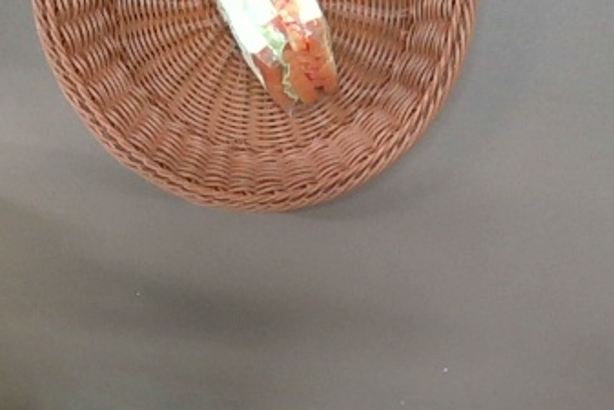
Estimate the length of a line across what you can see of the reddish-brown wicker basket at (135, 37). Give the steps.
Real size ≈ 28.9 cm
Edges: (40, 36), (470, 36)
Apparent size = 470 − 40 = 430 px
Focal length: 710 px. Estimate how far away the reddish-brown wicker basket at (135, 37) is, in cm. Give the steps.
Depth = focal length × real size ÷ apparent size = 710 × 28.9 ÷ 430 = 47.7 cm
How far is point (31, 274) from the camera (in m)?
0.611
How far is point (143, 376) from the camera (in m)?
0.645
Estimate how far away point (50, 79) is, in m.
0.544
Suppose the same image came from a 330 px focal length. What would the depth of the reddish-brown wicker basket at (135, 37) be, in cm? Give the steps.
Depth = focal length × real size ÷ apparent size = 330 × 28.9 ÷ 430 = 22.2 cm
